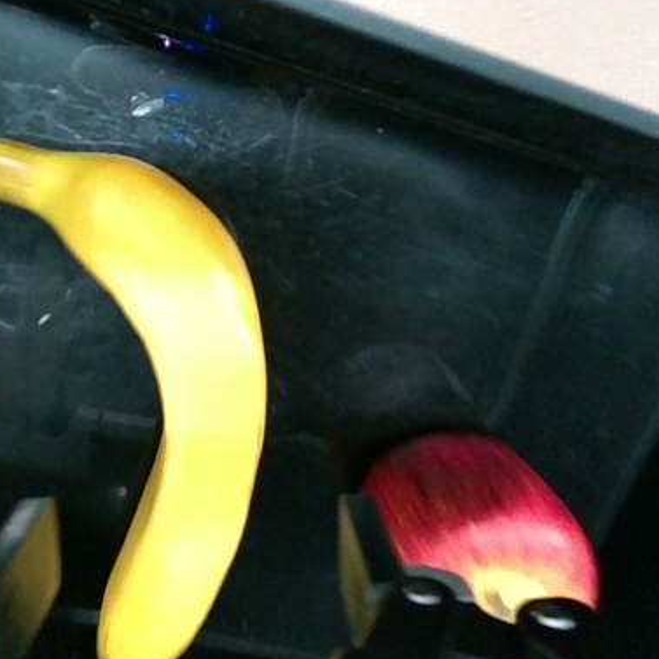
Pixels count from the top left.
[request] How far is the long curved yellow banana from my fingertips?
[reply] ~2.9 inches.
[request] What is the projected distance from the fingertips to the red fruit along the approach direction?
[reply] ~1.3 inches.
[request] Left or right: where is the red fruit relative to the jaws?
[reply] Right.
